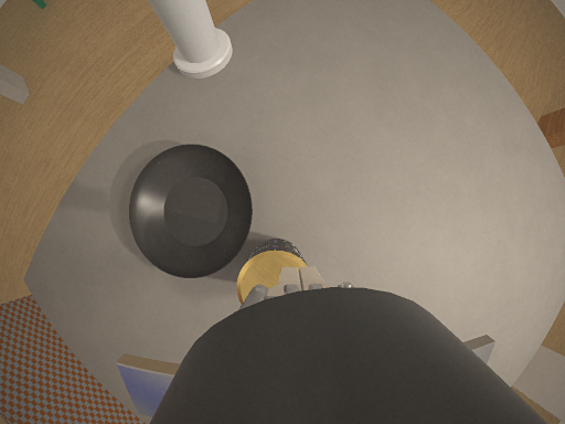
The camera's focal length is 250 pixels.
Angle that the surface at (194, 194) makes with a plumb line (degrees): 90 deg
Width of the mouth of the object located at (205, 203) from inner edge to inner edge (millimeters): 159 mm
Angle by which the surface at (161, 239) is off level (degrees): 39 deg
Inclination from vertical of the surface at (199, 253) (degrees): 52 deg
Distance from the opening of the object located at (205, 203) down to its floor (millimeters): 34 mm
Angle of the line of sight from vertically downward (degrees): 1 deg
